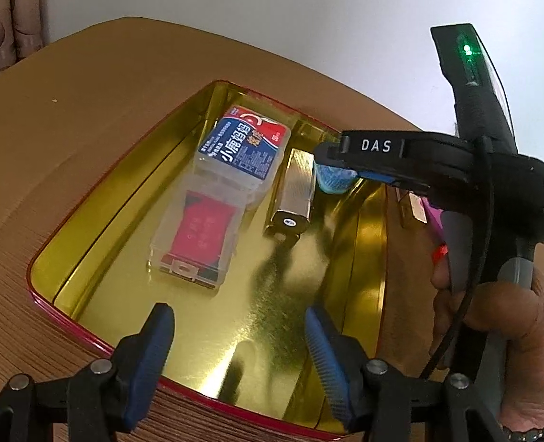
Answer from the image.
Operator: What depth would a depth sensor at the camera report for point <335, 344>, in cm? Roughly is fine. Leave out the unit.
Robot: 8
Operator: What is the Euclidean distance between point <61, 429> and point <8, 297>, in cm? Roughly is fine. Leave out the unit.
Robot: 9
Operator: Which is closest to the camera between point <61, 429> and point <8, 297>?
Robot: point <61, 429>
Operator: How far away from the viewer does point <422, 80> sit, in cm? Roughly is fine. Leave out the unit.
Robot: 45
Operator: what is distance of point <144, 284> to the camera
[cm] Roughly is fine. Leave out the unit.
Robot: 17
